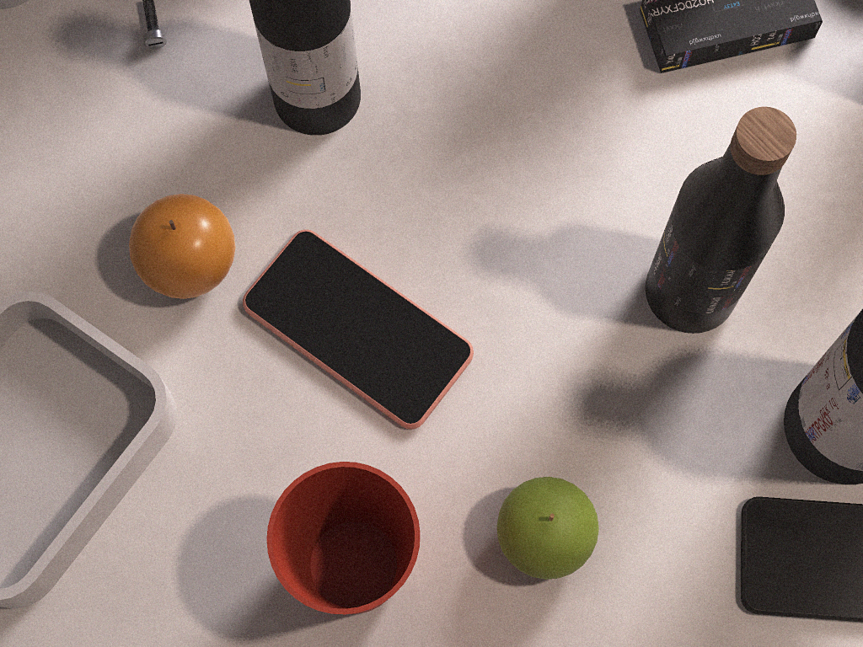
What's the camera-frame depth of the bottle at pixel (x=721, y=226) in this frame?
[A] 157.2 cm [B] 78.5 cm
B

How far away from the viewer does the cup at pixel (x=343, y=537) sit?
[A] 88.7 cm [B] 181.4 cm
A

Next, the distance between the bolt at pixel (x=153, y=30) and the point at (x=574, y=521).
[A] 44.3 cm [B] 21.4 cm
A

